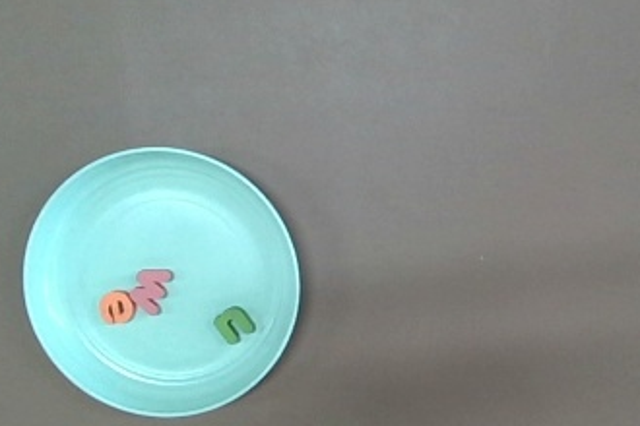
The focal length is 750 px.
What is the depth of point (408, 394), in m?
0.575
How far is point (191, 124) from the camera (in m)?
0.550
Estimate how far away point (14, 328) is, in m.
0.568
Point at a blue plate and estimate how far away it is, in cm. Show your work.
Location: (158, 345)
Edges: (24, 281), (299, 281)
Apparent span = 299 - 24 = 275 px
True span ≈ 19.9 cm
Depth = focal length × true span / apparent span = 750 × 19.9 / 275 = 54.3 cm
